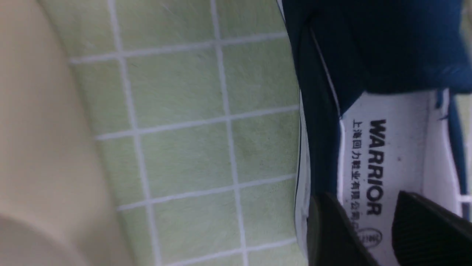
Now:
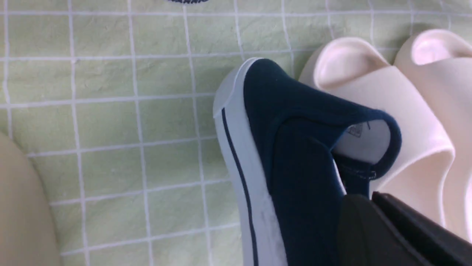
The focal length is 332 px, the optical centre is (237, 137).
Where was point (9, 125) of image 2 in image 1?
out of view
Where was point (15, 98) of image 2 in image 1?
out of view
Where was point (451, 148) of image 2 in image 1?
out of view
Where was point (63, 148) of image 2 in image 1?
out of view
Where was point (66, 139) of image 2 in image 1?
out of view
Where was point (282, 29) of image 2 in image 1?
out of view
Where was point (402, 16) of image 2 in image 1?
out of view
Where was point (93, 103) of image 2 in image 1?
out of view
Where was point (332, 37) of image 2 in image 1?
out of view
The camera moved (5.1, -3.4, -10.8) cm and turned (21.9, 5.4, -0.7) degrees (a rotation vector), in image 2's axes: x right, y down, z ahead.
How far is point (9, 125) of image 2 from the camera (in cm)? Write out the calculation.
Match in image 1: out of view, so can't triangulate
Depth by eye ≈ 25.8 cm
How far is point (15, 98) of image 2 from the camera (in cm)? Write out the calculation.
Match in image 1: out of view, so can't triangulate
Depth by eye ≈ 26.2 cm
